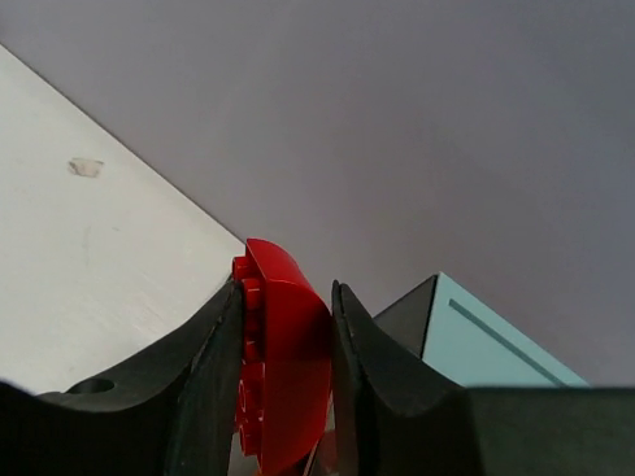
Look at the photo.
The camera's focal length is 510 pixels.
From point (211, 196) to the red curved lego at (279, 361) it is 38.0 cm.
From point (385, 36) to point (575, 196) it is 18.0 cm.
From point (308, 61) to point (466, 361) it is 25.2 cm.
